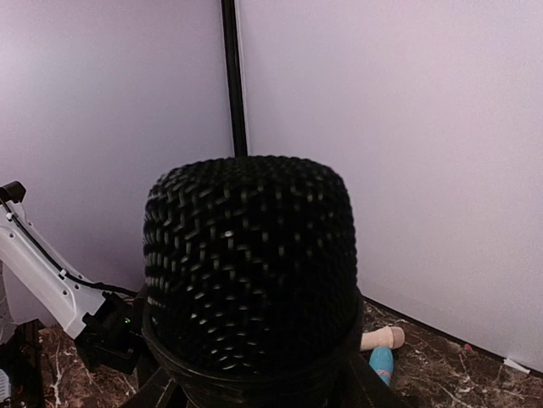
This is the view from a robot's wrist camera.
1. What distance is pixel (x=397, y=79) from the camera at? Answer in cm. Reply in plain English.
From the lens, pixel (x=397, y=79) is about 46.5 centimetres away.
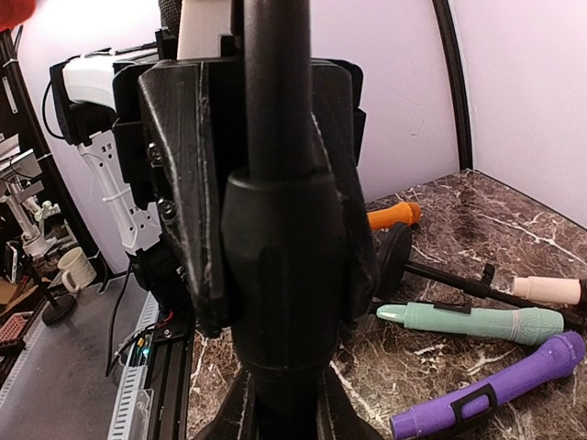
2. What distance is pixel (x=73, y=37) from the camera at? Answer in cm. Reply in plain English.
From the lens, pixel (x=73, y=37) is about 50.3 centimetres away.
